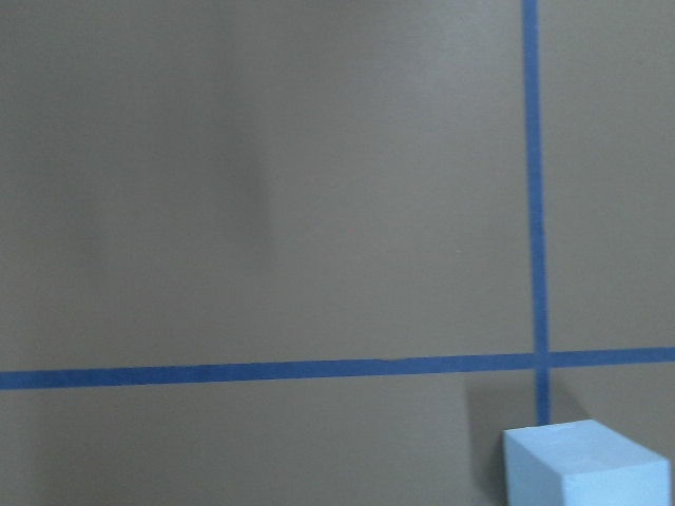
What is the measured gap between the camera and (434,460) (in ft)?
0.976

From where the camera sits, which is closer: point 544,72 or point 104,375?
point 104,375

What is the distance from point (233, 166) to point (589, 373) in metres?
0.253

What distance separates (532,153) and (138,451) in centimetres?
28.8

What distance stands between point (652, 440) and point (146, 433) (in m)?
0.316

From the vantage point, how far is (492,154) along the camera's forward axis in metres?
0.293

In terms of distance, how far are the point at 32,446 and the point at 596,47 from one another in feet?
1.315

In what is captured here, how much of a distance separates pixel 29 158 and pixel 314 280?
0.166m

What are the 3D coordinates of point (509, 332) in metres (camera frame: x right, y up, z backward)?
(0.106, -0.048, -0.300)

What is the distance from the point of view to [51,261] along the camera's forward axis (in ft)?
0.863

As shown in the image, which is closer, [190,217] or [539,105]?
[190,217]

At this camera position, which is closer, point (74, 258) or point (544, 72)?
point (74, 258)

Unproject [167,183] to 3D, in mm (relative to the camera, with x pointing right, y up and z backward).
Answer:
(-94, 39, -269)

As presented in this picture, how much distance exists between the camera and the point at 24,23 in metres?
0.255

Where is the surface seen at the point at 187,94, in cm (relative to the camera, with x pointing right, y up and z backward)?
(-8.2, 8.8, -26.8)

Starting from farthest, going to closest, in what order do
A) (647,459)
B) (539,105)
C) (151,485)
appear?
(539,105) > (151,485) > (647,459)

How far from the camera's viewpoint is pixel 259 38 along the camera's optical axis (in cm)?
27.2

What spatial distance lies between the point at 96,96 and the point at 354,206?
152mm

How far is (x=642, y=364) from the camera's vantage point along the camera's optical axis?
31.4cm

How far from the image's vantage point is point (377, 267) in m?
0.287

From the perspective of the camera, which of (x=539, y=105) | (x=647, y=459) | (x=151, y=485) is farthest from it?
(x=539, y=105)

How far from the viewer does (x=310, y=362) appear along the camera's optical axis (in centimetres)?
28.4

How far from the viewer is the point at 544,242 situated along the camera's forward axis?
0.986ft
